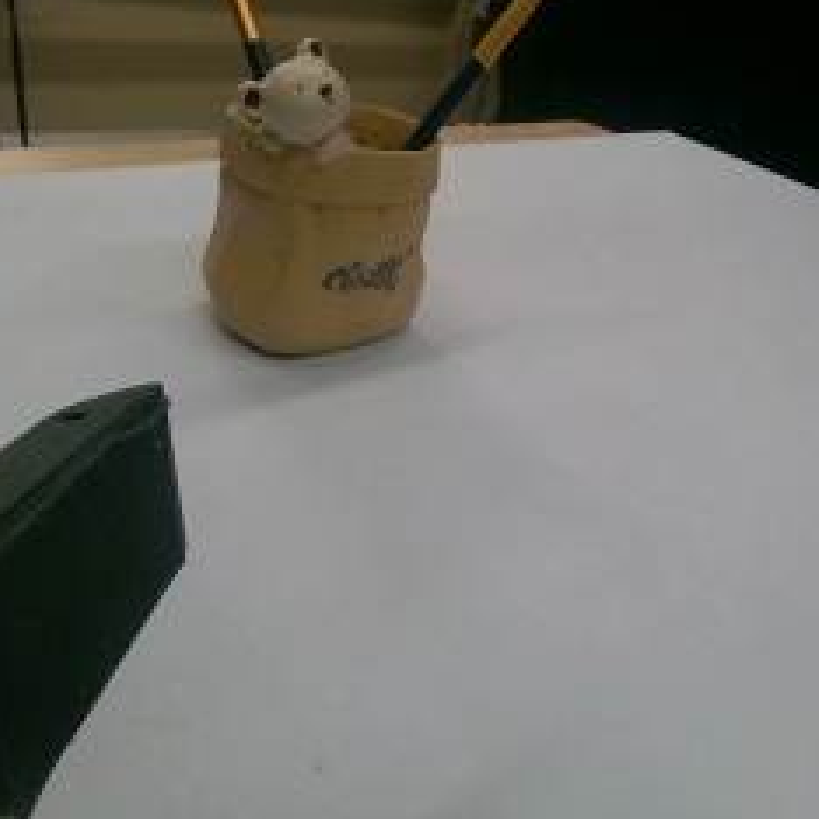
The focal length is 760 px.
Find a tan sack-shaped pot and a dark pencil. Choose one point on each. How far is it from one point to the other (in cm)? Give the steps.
Tan sack-shaped pot: at (313, 264), depth ~ 26.1 cm
Dark pencil: at (257, 50), depth ~ 27.2 cm
Gap in the image plane ~ 8.2 cm
Depth gap = 27.2 - 26.1 = 1.1 cm
Straight-line distance = sqrt(gap in the image plane**2 + depth gap**2) = sqrt(8.2**2 + 1.1**2) = 8.3 cm
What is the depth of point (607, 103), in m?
1.401
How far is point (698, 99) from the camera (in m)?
1.199
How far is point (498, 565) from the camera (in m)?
0.213
